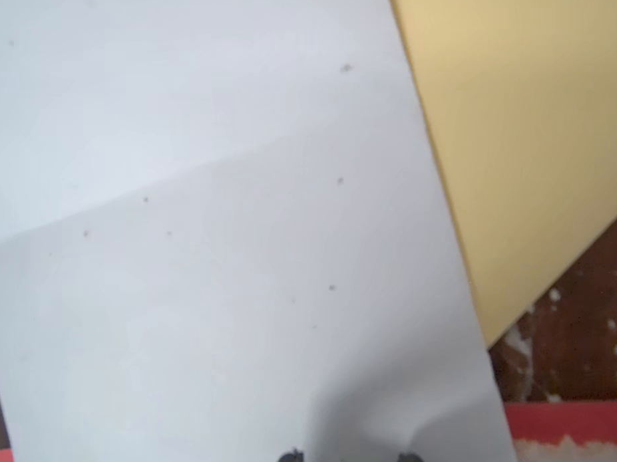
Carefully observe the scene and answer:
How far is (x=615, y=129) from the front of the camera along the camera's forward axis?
7.5cm

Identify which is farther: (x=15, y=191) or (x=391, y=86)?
(x=15, y=191)

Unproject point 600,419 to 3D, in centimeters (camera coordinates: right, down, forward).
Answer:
(5.7, 3.4, 8.3)

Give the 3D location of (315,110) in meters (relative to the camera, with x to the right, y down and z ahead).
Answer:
(0.002, -0.023, 0.090)

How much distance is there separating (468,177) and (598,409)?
0.160ft

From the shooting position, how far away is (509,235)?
0.086 meters

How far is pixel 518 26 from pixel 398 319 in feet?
0.189

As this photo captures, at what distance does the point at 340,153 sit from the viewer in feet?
0.296

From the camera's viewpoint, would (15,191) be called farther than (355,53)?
Yes

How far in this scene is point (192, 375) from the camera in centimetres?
11.2

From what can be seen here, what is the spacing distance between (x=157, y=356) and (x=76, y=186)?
0.141ft

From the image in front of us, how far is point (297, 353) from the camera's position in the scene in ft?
0.329

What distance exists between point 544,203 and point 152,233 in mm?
85

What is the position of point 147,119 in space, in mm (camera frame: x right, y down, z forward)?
(-35, -23, 101)

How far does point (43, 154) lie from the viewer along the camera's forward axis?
0.371ft

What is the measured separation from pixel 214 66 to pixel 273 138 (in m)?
0.018

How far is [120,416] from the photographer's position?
0.407ft

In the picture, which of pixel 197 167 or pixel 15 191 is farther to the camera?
pixel 15 191

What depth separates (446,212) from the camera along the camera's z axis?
0.289 ft

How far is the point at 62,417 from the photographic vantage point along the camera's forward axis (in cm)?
13.5

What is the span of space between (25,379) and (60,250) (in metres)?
0.043
